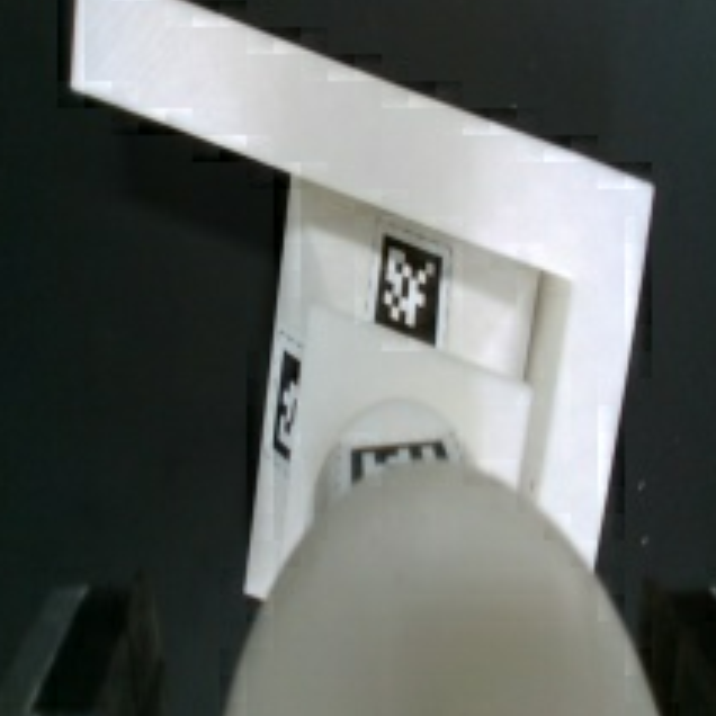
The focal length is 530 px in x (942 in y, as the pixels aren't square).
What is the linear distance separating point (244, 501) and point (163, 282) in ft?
0.17

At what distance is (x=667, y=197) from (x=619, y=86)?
0.03m

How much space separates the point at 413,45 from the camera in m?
0.18

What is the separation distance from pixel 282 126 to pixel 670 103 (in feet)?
0.42

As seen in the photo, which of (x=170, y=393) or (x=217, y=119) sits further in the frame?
(x=170, y=393)

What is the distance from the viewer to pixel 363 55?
178 mm

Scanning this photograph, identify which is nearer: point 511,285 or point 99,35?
point 99,35

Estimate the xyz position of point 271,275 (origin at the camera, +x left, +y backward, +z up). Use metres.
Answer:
(0.030, -0.186, 0.016)

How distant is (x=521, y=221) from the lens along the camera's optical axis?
15.3 cm

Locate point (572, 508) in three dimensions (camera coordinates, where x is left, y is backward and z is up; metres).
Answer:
(-0.064, -0.161, -0.025)

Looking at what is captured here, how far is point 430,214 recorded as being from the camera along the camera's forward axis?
153mm

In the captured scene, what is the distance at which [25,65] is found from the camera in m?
0.18

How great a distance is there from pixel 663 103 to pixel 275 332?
13.7 cm

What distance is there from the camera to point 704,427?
188 millimetres

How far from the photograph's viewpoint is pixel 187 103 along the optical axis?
0.15 meters

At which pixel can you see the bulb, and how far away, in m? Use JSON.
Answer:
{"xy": [423, 599], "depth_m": 0.069}

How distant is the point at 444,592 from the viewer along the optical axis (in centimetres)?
6.9

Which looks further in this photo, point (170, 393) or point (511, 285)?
point (170, 393)
